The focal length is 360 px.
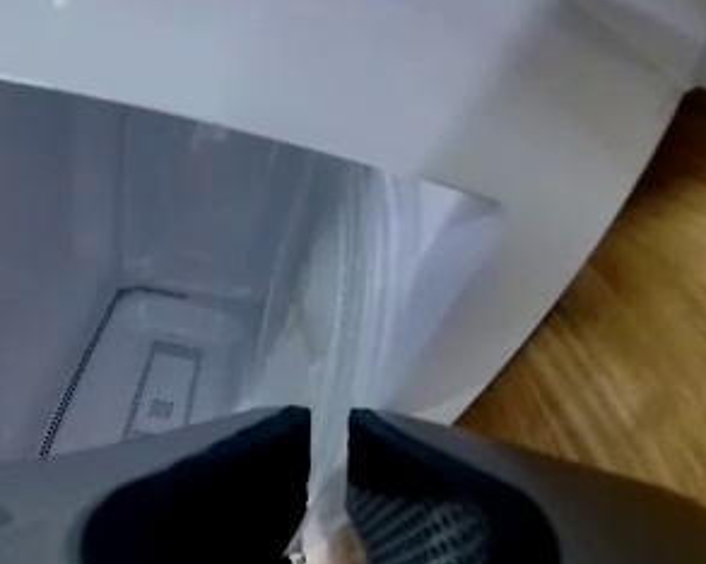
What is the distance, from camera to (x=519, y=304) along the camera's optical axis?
0.091 m

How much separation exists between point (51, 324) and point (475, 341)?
0.331m

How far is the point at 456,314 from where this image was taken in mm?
90

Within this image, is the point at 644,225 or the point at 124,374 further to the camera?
the point at 124,374

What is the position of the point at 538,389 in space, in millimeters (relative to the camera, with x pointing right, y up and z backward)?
(63, -37, -117)

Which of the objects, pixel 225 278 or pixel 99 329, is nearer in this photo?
pixel 99 329

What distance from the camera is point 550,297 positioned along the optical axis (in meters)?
0.091

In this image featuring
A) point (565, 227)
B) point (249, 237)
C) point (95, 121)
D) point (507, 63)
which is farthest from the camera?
point (249, 237)

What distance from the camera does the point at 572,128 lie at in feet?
0.203

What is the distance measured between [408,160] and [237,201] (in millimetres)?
334

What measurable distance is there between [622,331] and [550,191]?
0.172ft

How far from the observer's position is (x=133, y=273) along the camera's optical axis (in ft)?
1.229

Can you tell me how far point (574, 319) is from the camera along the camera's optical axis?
0.108 metres

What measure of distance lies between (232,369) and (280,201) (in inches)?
7.42

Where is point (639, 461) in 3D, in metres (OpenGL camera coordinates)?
(0.075, -0.049, -0.079)

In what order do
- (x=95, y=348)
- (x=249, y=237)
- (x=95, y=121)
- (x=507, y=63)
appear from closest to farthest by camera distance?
(x=507, y=63) → (x=95, y=121) → (x=95, y=348) → (x=249, y=237)

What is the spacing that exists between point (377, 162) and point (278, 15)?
29mm

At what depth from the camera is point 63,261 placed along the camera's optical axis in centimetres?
27.0

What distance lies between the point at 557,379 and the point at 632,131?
0.258 ft

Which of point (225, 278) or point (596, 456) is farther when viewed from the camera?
point (225, 278)

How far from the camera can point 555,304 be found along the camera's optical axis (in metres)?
0.116

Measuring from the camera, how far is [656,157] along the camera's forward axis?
83mm

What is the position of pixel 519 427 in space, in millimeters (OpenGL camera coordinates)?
(59, -52, -122)
